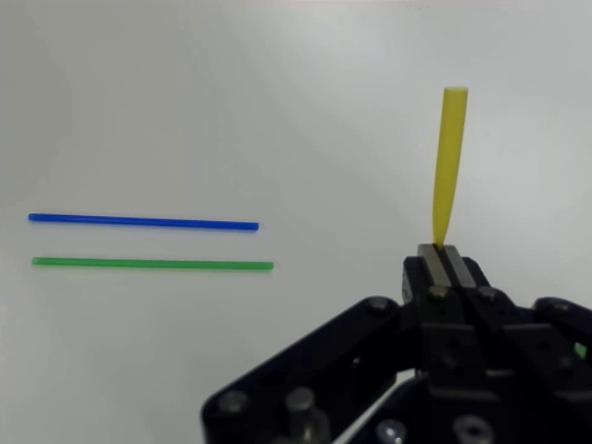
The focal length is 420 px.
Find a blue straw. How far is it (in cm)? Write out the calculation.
Position in the image: (143, 222)
Edge pixels: (27, 217), (259, 227)
Span in the image = √((259 - 27)² + (227 - 217)²) = 232 px
Actual span ≈ 25.1 cm
Depth = focal length · actual span / span in the image = 420 · 25.1 / 232 = 45.4 cm
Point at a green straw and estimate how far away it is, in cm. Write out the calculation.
Position in the image: (152, 264)
Edge pixels: (32, 262), (273, 267)
Span in the image = √((273 - 32)² + (267 - 262)²) = 241 px
Actual span ≈ 25.0 cm
Depth = focal length · actual span / span in the image = 420 · 25.0 / 241 = 43.6 cm
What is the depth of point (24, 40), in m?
0.552
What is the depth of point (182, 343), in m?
0.410
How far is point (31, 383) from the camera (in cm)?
39.7
